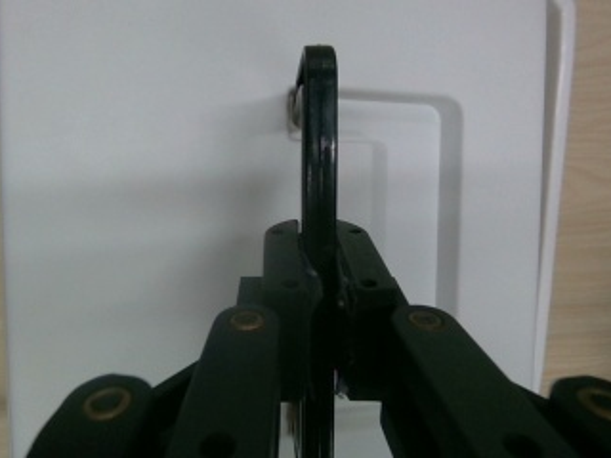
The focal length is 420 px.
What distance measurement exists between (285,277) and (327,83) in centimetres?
4.1

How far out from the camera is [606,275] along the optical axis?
40.8 cm

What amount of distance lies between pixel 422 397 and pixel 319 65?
6.4cm

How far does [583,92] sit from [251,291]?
39.7 cm

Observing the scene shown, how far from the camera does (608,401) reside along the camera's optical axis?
6.1 centimetres

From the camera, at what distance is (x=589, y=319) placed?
16.21 inches

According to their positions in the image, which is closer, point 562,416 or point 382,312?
point 562,416

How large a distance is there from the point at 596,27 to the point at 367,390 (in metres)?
0.413

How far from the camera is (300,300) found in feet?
0.259

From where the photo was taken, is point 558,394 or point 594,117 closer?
point 558,394

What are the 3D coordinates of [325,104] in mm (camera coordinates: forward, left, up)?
(86, -4, 26)

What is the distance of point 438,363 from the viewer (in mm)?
64

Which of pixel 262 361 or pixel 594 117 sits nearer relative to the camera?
pixel 262 361

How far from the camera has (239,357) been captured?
0.063 metres

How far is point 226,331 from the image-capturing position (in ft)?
0.227

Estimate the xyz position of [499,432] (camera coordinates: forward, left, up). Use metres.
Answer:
(0.052, -0.023, -0.025)

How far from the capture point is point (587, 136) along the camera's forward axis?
37.8 centimetres

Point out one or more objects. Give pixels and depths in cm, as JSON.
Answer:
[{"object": "black handle", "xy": [319, 144], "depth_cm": 8.7}]
